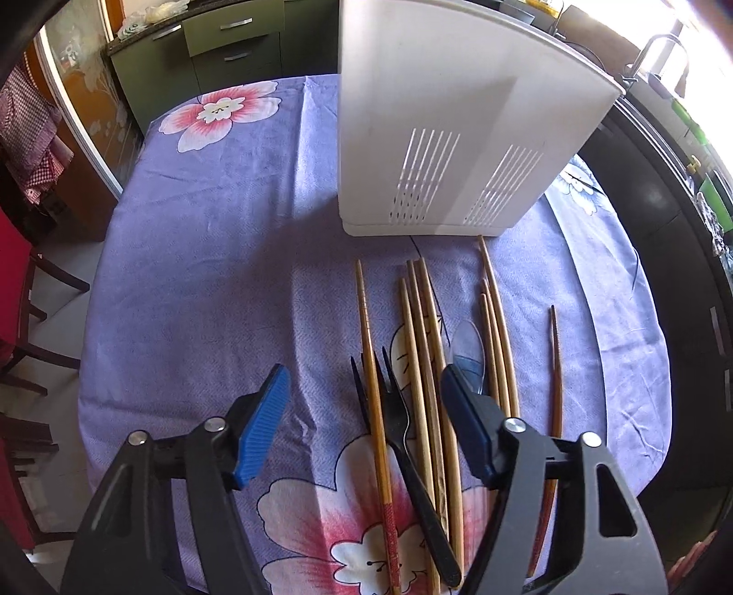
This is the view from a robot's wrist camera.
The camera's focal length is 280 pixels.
Could you check which is nearer to the camera, the surface at <379, 113> or the surface at <136, 289>? Reply in plain English.
Answer:
That would be the surface at <379, 113>.
The surface at <269, 403> — depth? Measure in mm. Reply in plain English.
Answer:
Close to 90 millimeters.
Please report the distance between the lens and the surface at <195, 85>. Measure in mm. Reply in plain English.
Answer:
It's 957 millimeters away.
